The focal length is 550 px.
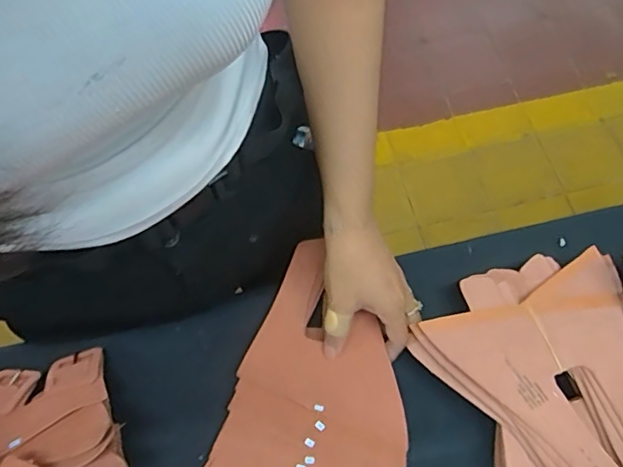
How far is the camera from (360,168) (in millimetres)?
420

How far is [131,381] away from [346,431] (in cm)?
20.4

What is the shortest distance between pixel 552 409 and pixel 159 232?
324mm

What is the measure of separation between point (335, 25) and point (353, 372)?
0.916ft

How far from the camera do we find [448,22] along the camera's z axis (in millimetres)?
1758

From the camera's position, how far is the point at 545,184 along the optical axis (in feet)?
4.788

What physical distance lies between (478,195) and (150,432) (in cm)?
115.6

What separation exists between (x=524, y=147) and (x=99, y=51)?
147.9 centimetres

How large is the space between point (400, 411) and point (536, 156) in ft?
4.037

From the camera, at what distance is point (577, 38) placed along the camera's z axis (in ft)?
5.472

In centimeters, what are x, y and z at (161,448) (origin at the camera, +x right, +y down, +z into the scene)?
(-13.2, 19.0, 47.8)

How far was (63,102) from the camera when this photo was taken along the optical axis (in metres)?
0.215

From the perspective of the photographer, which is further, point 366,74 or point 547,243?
point 547,243

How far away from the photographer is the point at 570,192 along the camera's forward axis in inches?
56.64

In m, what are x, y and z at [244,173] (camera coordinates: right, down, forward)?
(-0.049, -0.044, 0.408)

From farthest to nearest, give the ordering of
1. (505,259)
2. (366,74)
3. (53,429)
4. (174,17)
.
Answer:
(505,259) → (53,429) → (366,74) → (174,17)

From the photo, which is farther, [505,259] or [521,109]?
[521,109]

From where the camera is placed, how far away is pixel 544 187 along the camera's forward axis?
1456mm

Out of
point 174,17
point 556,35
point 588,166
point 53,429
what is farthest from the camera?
point 556,35

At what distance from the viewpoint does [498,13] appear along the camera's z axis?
1763 millimetres

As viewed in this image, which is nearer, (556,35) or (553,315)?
(553,315)

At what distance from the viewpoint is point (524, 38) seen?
1.707 m

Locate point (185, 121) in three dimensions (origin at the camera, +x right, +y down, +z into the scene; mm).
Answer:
(-74, -65, 330)
